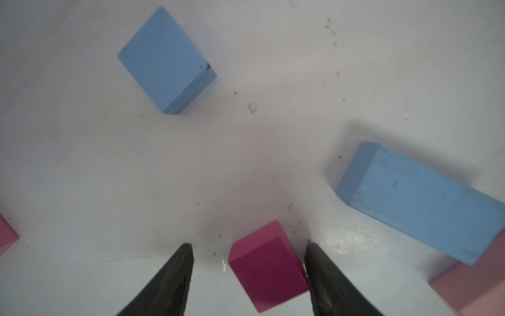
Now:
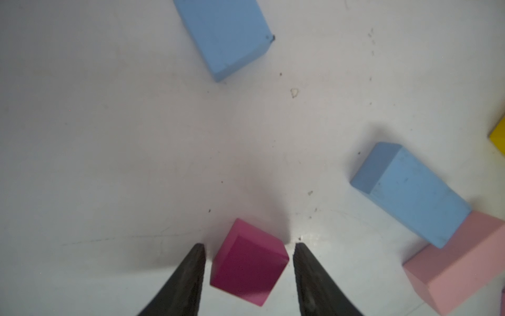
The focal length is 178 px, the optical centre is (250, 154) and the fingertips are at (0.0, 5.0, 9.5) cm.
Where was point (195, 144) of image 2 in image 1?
[170, 173]
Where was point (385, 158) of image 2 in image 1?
[365, 160]
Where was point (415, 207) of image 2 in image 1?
[416, 216]
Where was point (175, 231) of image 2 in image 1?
[168, 251]
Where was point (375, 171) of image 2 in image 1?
[355, 178]
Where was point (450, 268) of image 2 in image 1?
[493, 291]
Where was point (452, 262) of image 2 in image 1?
[495, 283]
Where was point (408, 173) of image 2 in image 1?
[398, 175]
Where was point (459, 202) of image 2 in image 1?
[488, 205]
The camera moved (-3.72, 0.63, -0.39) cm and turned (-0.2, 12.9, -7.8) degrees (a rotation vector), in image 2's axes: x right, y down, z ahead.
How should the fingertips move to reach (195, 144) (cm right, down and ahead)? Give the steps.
Same point in image 1: (170, 173)
Lens distortion: small
With the camera's turn undone = (170, 173) rotated by (0.2, -12.9, 7.8) degrees = (113, 159)
Disparity in x = 113 - 195 = -82 px
Pixels from centre = 113 - 250 = -137 px
Depth = (focal length * move right - pixels from centre * move ahead) / disparity = (178 * (-3.72) - (-137) * (-0.39)) / (-82) = (-662.16 - 53.43) / (-82) = -715.59 / (-82) = 8.7 cm
Right of the camera = (x - centre x) * depth / focal length = (195 - 250) * 8.7 / 178 = -2.7 cm
Down from the camera = (y - centre y) * depth / focal length = (144 - 154) * 8.7 / 178 = -0.5 cm
From the fingertips = (right, down, depth) - fingertips = (-2.7, -0.5, 8.7) - (0.0, 5.0, 9.5) = (-2.7, -5.5, -0.8) cm
Between the fingers? no
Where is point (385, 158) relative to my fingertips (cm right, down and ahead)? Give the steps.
Same point in image 1: (365, 160)
Lens distortion: small
With the camera's turn undone = (365, 160) rotated by (0.2, -12.9, 7.8) degrees = (313, 170)
Disparity in x = 313 - 385 = -72 px
Pixels from centre = 313 - 250 = 63 px
Depth = (focal length * move right - pixels from centre * move ahead) / disparity = (178 * (-3.72) - 63 * (-0.39)) / (-72) = (-662.16 - (-24.57)) / (-72) = -637.59 / (-72) = 8.9 cm
Right of the camera = (x - centre x) * depth / focal length = (385 - 250) * 8.9 / 178 = 6.8 cm
Down from the camera = (y - centre y) * depth / focal length = (158 - 154) * 8.9 / 178 = 0.2 cm
From the fingertips = (right, down, depth) - fingertips = (6.8, 0.2, 8.9) - (0.0, 5.0, 9.5) = (6.8, -4.8, -0.6) cm
Between the fingers? no
